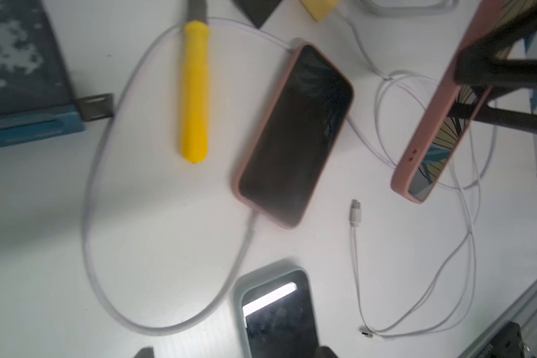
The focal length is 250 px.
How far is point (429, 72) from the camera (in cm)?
31.7
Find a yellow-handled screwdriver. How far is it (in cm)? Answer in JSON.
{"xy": [195, 88], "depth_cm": 18.3}
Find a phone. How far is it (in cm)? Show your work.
Position in the image: (277, 176)
Opposite edges: (262, 212), (331, 63)
Apparent span = √((331 - 262)² + (212 - 63)²) = 164 px
Real span ≈ 14.8 cm
Distance from the camera = focal length × real span / apparent span = 250 × 14.8 / 164 = 22.6 cm
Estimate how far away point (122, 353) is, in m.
0.18
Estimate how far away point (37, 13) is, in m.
0.12
